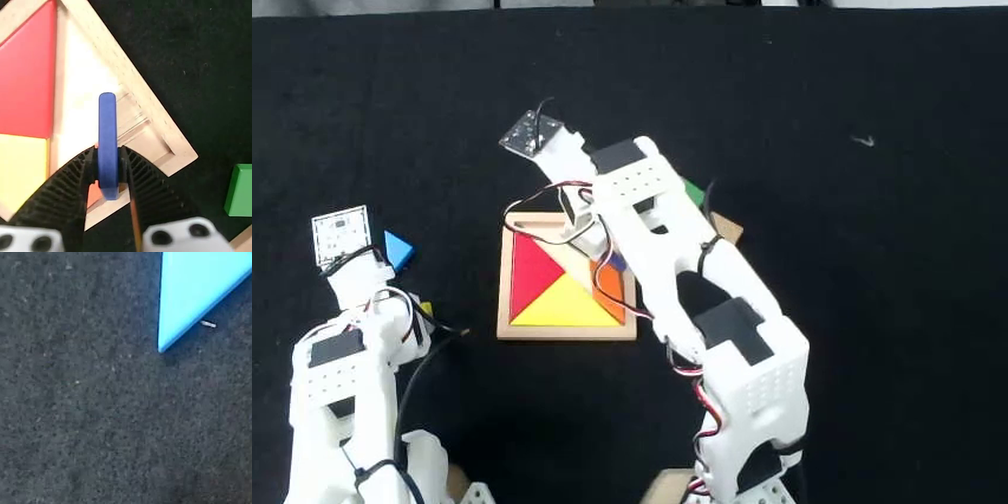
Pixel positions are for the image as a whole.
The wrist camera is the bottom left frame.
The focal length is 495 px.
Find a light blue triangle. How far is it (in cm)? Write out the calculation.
Location: (197, 265)
Edges: (161, 272), (247, 277)
Size in pixels = sqrt((247 - 161)^2 + (277 - 272)^2) = 86 px
Actual size ≈ 2.3 cm
Depth = focal length * actual size / size in pixels = 495 * 2.3 / 86 = 13.2 cm
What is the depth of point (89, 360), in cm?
13.9
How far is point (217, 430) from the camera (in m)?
0.138
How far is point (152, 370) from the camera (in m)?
0.138
